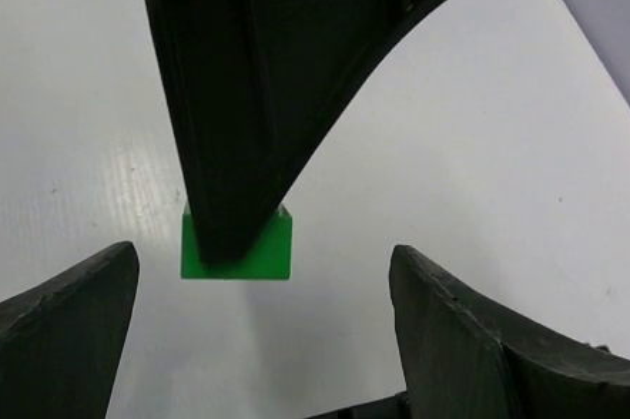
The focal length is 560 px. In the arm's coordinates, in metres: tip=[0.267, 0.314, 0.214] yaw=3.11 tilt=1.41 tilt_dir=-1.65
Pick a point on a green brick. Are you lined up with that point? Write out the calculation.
Green brick: pixel (267, 262)
Going straight down, the gripper lands at: (174, 388)
Gap right in the image ≈ 0.005 m
Gap up in the image ≈ 0.004 m
Image right, in the arm's axes = (cos(yaw), sin(yaw)) = (cos(3.11), sin(3.11)) = (-1.000, 0.032)
Image up, in the arm's axes = (-sin(yaw), cos(yaw)) = (-0.032, -1.000)
Move = gap right * image right + gap up * image up = 0.005 * (-1.000, 0.032) + 0.004 * (-0.032, -1.000) = (-0.005, -0.004) m
New position = tip + move = (0.267, 0.314) + (-0.005, -0.004) = (0.262, 0.310) m
Length of the move = sqrt((-0.005)^2 + (-0.004)^2) = 0.006 m
Lined up (within 0.02 m)? 0.006 < 0.02, so yes
